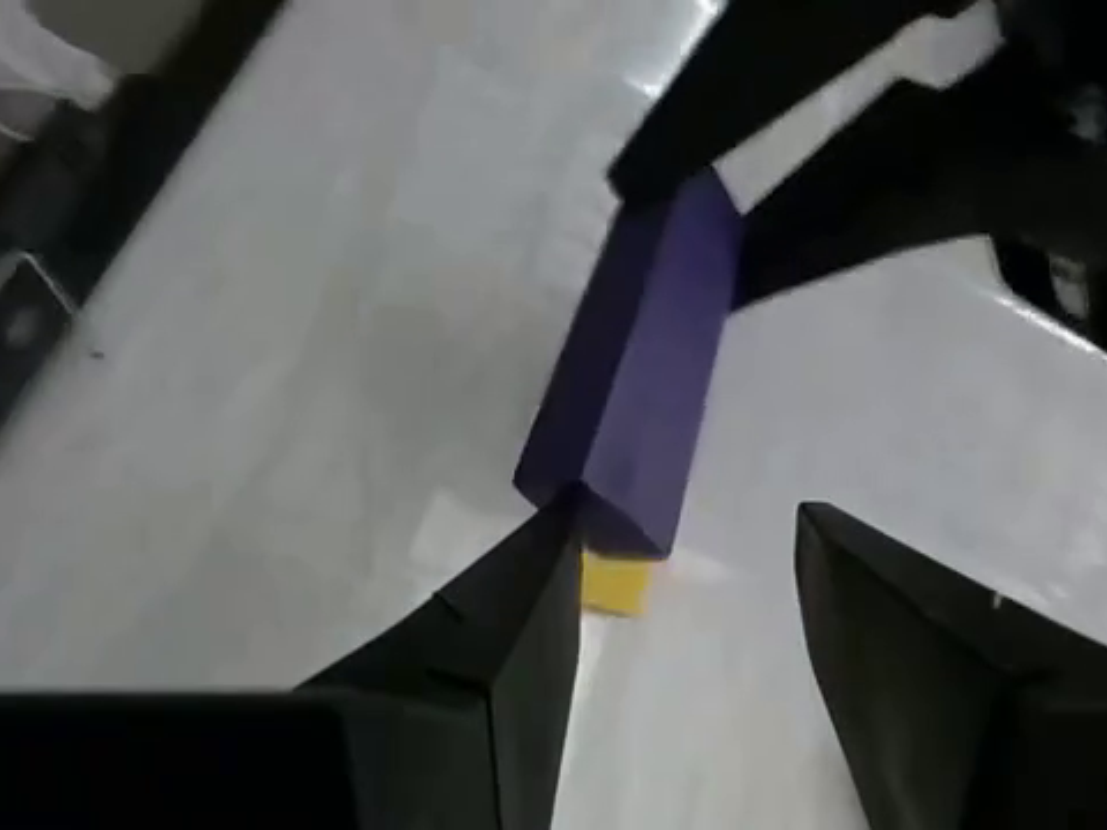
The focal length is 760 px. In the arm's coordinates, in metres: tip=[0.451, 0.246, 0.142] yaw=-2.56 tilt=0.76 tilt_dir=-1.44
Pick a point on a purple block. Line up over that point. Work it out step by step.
Purple block: at (642, 379)
Spot straight below the gripper: (647, 554)
Error right in the image ~ -0.004 m
Error up in the image ~ 0.027 m
Image right, in the arm's axes = (cos(yaw), sin(yaw)) = (cos(-2.56), sin(-2.56)) = (-0.836, -0.549)
Image up, in the arm's axes = (-sin(yaw), cos(yaw)) = (0.549, -0.836)
Move = error right * image right + error up * image up = -0.004 * (-0.836, -0.549) + 0.027 * (0.549, -0.836) = (0.018, -0.020) m
Target = tip + move = (0.451, 0.246) + (0.018, -0.020) = (0.469, 0.226) m
Distance to move = sqrt(0.018**2 + (-0.020)**2) = 0.027 m
Lined up to begin with (within 0.02 m)? 0.027 >= 0.02, so no
